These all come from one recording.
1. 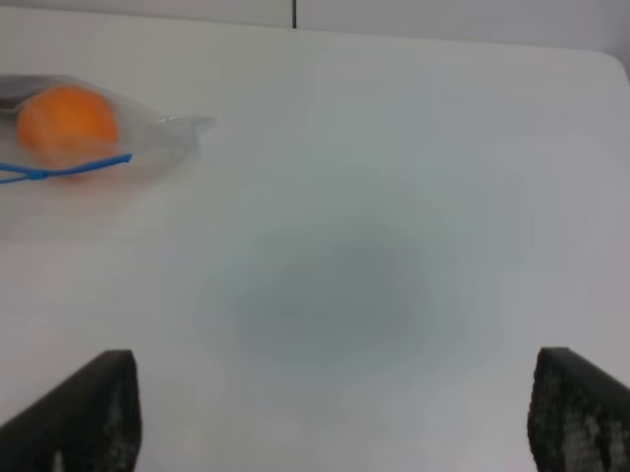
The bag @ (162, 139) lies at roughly 20.4 inches from the camera.
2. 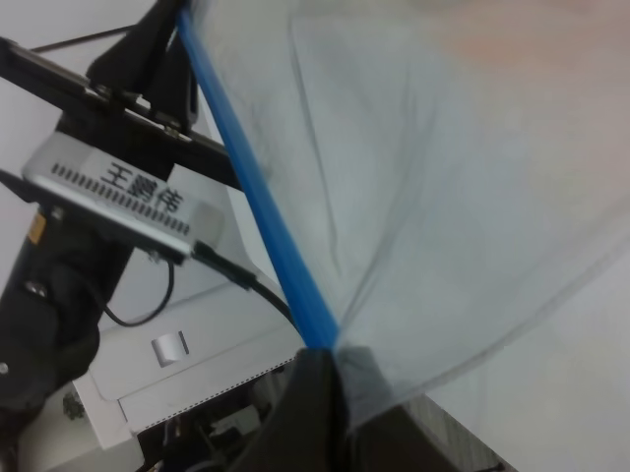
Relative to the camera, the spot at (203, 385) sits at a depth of 53.1 inches.
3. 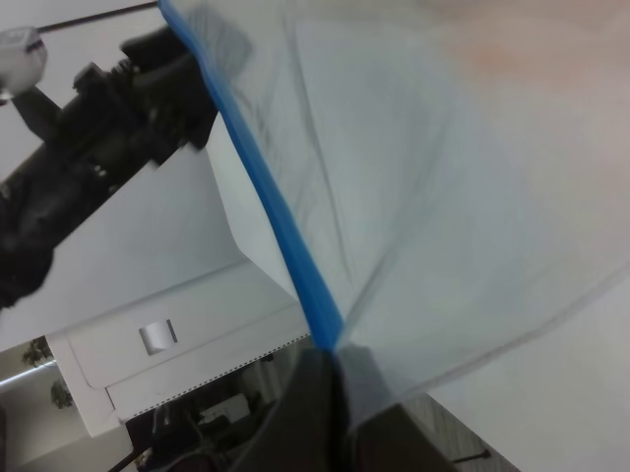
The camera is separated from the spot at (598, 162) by 8.1 inches.
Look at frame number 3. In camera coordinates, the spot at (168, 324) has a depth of 49.8 inches.
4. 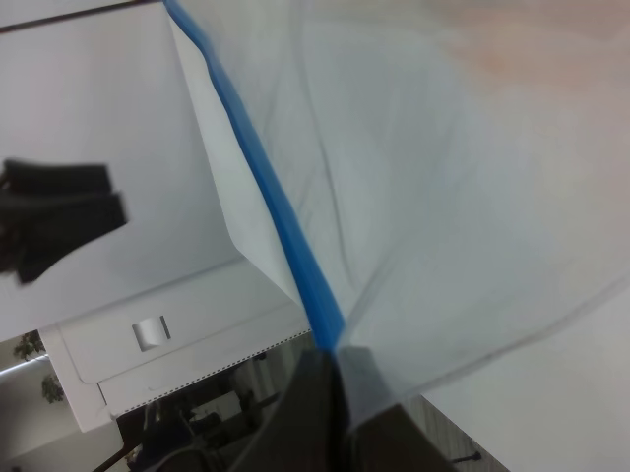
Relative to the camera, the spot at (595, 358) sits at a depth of 9.3 inches.
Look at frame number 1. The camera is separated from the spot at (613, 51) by 25.3 inches.
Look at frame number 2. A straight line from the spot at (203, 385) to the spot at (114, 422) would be 7.9 inches long.
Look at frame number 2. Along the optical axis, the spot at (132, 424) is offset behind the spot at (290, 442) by 48.9 inches.
